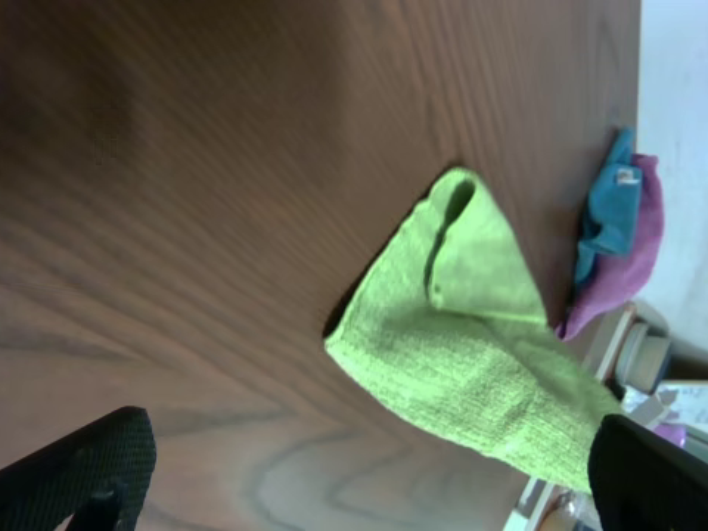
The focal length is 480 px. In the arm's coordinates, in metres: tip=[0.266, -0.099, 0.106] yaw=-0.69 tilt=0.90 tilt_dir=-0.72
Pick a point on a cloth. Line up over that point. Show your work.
Cloth: at (460, 339)
Where the gripper would land: (91, 260)
Offset right in the image ~ 0.195 m
Offset up in the image ~ -0.120 m
Image right, in the arm's axes = (cos(yaw), sin(yaw)) = (cos(-0.69), sin(-0.69)) = (0.771, -0.637)
Image up, in the arm's axes = (-sin(yaw), cos(yaw)) = (0.637, 0.771)
Move = offset right * image right + offset up * image up = 0.195 * (0.771, -0.637) + (-0.120) * (0.637, 0.771) = (0.074, -0.217) m
New position = tip + move = (0.266, -0.099) + (0.074, -0.217) = (0.340, -0.316) m
Length of the move = sqrt(0.074**2 + (-0.217)**2) = 0.229 m
Lined up already (within 0.02 m)? 0.229 >= 0.02, so no
